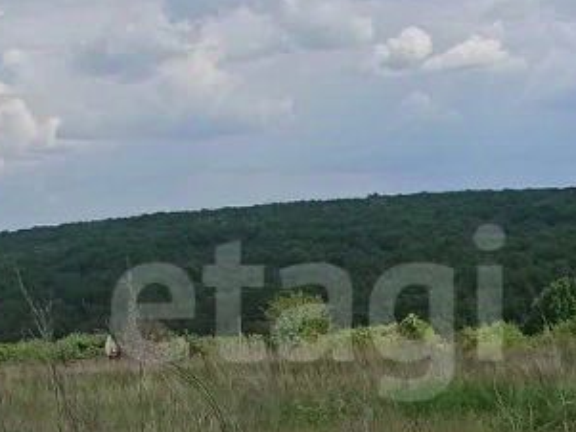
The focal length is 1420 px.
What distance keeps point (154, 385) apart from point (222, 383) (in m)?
0.62

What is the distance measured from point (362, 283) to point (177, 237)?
1790 centimetres

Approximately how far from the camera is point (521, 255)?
141 ft

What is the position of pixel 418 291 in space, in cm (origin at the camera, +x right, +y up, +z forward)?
(227, -130, 2474)

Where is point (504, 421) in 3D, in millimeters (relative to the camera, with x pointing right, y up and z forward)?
(1273, -1203, 8392)

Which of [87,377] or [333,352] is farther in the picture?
[333,352]

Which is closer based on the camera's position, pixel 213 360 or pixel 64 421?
pixel 64 421

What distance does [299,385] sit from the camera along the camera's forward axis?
9392mm

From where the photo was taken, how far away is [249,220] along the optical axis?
5607 cm

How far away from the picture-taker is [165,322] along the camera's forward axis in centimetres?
804

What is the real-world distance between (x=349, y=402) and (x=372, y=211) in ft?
150

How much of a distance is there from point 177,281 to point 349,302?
9758 mm

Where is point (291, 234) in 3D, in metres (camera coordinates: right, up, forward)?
(0.14, -0.56, 45.33)

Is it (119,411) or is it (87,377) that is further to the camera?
(87,377)

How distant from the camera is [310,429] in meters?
8.08

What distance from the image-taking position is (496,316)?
16.9 metres

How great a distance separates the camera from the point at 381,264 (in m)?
31.6

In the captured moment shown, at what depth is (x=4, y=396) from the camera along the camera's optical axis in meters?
6.26

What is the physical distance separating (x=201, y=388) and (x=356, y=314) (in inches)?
667

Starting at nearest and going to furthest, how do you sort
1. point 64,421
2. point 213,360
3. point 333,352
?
point 64,421 < point 213,360 < point 333,352

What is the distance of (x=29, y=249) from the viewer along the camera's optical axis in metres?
44.3

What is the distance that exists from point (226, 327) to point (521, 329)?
17788 mm

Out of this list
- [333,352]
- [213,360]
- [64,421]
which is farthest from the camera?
[333,352]
